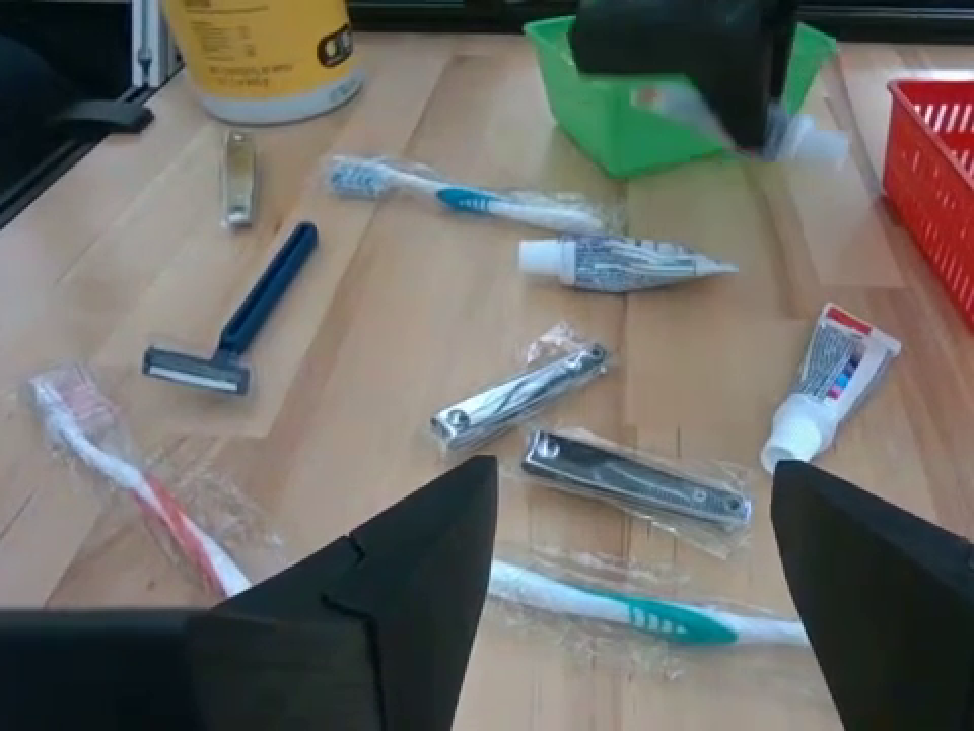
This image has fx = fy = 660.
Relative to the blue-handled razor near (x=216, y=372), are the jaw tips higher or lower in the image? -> lower
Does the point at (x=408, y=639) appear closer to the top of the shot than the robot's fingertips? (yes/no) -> no
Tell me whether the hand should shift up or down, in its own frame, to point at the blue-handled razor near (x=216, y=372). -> down
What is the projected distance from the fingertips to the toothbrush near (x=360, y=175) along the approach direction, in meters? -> around 0.282 m
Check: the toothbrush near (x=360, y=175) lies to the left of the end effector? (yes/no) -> yes
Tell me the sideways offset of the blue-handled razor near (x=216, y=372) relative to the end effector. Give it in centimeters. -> left by 15.7 cm
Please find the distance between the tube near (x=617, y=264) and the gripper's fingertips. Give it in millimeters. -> around 203 mm
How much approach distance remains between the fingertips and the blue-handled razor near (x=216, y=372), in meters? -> around 0.145 m
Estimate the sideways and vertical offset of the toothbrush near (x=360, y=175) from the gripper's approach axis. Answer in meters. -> left by 0.137 m, up by 0.028 m
